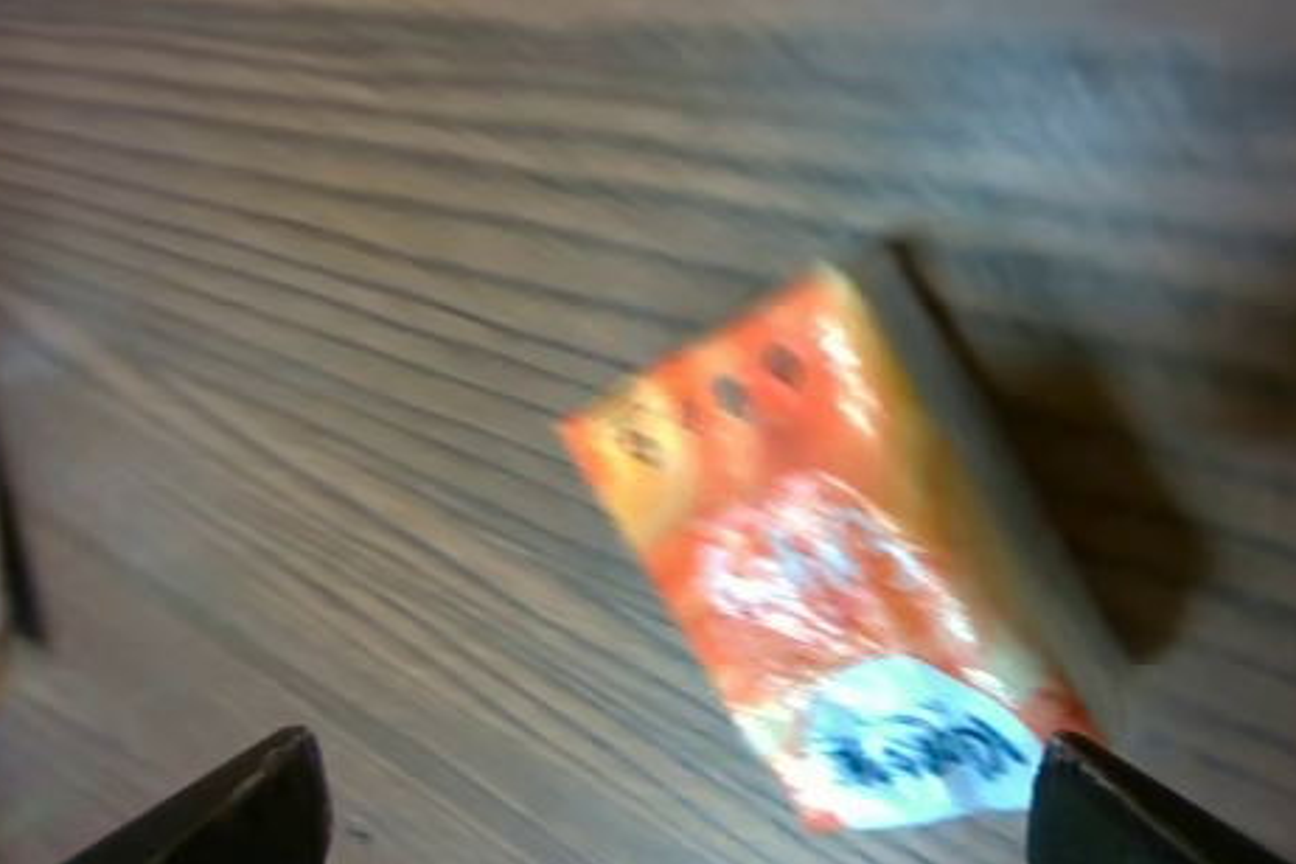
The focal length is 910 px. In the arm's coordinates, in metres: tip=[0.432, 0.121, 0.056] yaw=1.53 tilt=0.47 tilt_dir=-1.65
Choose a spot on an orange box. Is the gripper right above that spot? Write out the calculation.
Orange box: pixel (837, 579)
Spot straight below the gripper: (782, 627)
Gap right in the picture ≈ 0.007 m
Gap up in the picture ≈ 0.009 m
Picture right, in the arm's axes = (cos(yaw), sin(yaw)) = (cos(1.53), sin(1.53)) = (0.041, 0.999)
Picture up, in the arm's axes = (-sin(yaw), cos(yaw)) = (-0.999, 0.041)
Move = gap right * picture right + gap up * picture up = 0.007 * (0.041, 0.999) + 0.009 * (-0.999, 0.041) = (-0.009, 0.007) m
Target = tip + move = (0.432, 0.121) + (-0.009, 0.007) = (0.423, 0.128) m
Length of the move = sqrt((-0.009)^2 + 0.007^2) = 0.011 m
Lined up (within 0.02 m)? 0.011 < 0.02, so yes
